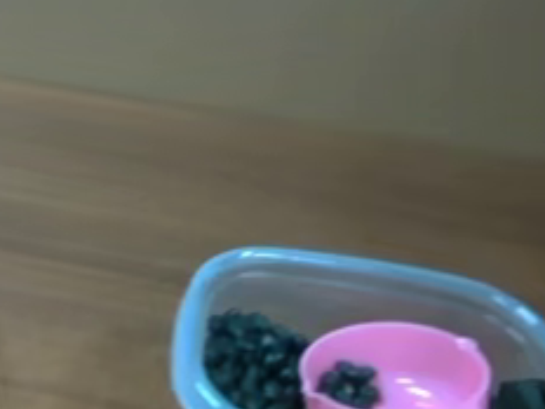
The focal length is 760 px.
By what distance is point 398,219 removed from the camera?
1.817 ft

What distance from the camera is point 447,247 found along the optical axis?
0.537 metres

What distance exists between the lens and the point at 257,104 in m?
0.648

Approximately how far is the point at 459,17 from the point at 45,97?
1.101 ft

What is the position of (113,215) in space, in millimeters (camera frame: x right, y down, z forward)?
(-103, 7, 490)

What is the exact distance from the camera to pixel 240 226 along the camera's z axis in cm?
50.9

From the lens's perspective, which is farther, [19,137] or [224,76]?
[224,76]

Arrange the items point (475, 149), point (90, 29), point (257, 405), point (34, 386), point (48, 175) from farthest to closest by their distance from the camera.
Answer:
1. point (475, 149)
2. point (90, 29)
3. point (48, 175)
4. point (34, 386)
5. point (257, 405)

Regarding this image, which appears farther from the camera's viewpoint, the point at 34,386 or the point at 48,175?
the point at 48,175

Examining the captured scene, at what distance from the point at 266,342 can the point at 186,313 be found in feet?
0.163

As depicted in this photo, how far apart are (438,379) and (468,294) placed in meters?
0.041

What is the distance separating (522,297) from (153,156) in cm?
26.3

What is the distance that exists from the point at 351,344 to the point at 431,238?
19.8 centimetres

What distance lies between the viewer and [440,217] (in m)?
0.569

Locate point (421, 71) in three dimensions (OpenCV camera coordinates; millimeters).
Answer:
(118, -108, 637)

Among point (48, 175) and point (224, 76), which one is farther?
point (224, 76)

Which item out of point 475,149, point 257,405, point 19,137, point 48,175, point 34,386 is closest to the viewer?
point 257,405

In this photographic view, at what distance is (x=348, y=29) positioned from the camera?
616 mm

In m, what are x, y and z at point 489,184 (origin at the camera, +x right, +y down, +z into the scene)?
(0.164, -0.017, 0.625)

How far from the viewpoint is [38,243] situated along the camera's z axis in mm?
450

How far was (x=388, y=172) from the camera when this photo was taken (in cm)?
61.3

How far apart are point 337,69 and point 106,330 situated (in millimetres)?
323

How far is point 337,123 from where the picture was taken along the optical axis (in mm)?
659
